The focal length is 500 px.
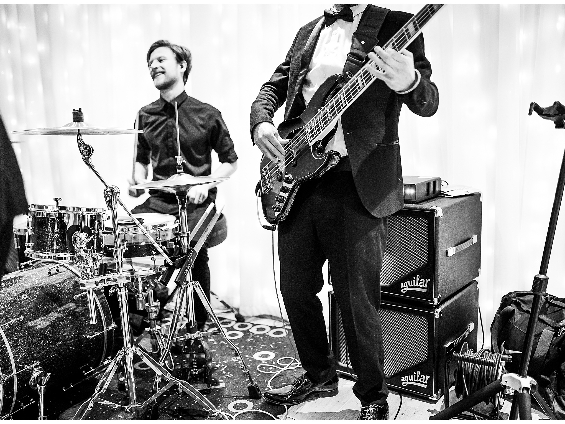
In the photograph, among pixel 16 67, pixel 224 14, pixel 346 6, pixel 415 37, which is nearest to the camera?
pixel 415 37

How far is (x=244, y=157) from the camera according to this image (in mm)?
3226

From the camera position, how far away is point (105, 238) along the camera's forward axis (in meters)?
2.12

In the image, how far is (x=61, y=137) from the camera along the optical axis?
12.5 feet

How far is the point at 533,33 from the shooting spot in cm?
241

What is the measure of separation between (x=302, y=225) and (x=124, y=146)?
2.19 m

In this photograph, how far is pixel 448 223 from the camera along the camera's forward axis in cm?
207

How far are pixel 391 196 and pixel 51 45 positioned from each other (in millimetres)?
3178

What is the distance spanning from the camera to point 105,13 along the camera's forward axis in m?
3.53

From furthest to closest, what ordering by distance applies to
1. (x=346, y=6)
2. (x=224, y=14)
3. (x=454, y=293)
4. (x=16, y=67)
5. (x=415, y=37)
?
(x=16, y=67) > (x=224, y=14) > (x=454, y=293) > (x=346, y=6) > (x=415, y=37)

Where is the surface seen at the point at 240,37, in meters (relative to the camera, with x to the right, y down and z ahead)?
(-0.26, -1.09, 3.11)

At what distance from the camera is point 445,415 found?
1.71 metres

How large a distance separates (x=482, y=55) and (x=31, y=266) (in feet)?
8.60

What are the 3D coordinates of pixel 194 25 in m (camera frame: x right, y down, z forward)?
(-0.58, -1.23, 3.27)

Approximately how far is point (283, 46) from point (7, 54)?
2.39m

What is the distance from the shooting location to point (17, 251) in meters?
2.73

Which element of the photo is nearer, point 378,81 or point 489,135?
point 378,81

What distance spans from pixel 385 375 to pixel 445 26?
176 centimetres

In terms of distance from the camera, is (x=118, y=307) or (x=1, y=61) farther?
(x=1, y=61)

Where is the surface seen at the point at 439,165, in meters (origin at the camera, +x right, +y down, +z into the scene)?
(0.84, -0.25, 2.66)

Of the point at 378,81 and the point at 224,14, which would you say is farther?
the point at 224,14

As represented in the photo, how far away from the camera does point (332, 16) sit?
186 cm

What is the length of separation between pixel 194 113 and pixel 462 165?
1533mm
